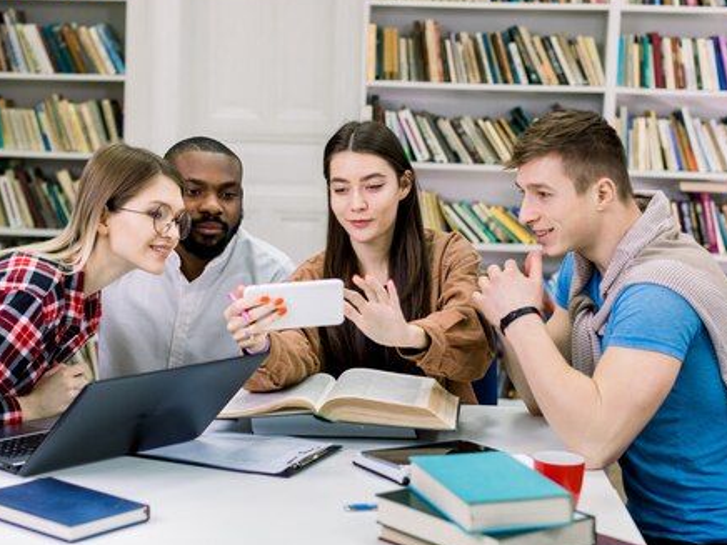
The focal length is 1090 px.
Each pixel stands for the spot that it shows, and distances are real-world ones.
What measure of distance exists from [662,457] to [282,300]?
69cm

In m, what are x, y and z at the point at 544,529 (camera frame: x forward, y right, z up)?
(1.24, 0.20, -0.29)

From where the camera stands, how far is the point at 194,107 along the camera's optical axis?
201 inches

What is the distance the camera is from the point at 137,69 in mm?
4840

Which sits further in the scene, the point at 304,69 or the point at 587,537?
the point at 304,69

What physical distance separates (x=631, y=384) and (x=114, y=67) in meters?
3.69

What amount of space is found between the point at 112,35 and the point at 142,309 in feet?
8.77

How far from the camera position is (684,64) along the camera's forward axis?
476cm

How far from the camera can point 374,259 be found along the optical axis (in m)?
2.42

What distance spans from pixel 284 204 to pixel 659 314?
3510 mm

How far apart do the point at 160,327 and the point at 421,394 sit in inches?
37.1

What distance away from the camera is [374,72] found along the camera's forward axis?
477 centimetres

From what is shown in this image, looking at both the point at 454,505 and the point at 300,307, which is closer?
the point at 454,505

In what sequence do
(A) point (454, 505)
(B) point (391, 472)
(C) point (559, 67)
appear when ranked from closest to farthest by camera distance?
(A) point (454, 505) < (B) point (391, 472) < (C) point (559, 67)

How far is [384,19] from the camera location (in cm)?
492

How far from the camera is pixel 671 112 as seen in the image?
16.2 ft

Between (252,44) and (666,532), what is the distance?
373cm

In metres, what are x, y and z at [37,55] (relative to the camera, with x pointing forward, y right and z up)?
(4.80, -1.45, 0.97)

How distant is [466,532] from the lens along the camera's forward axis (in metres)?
1.23

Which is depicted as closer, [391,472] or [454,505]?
[454,505]

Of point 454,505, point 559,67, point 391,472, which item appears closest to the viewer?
point 454,505

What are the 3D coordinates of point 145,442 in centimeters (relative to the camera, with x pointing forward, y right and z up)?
(170, -34, -27)

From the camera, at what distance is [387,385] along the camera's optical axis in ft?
6.33
